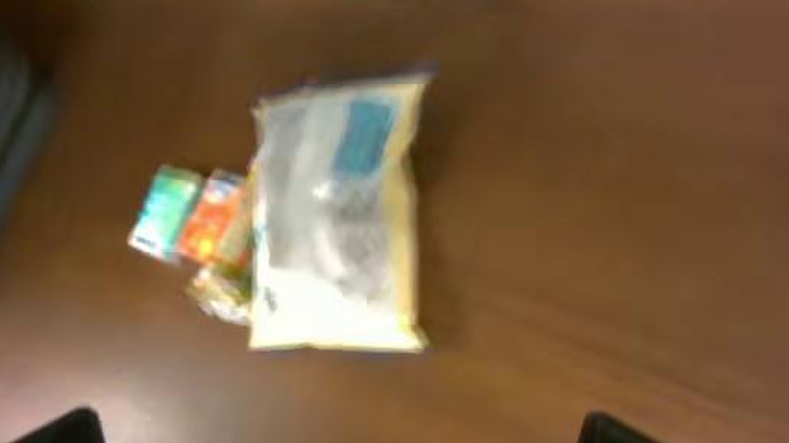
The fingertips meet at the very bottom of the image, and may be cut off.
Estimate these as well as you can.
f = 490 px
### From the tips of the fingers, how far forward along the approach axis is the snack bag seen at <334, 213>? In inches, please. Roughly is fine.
Still 10 inches.

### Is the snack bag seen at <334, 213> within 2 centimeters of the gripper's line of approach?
No

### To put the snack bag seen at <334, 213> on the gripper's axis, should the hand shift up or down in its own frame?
Move down.

